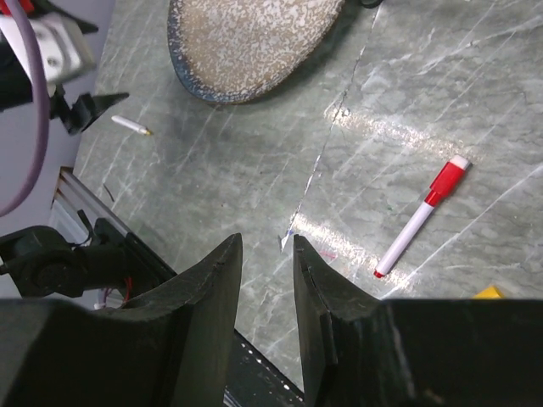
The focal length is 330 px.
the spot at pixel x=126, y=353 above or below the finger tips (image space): below
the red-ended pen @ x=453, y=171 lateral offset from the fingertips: 130 millimeters to the right
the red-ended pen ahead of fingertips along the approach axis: 88 millimeters
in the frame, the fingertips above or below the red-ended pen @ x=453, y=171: below
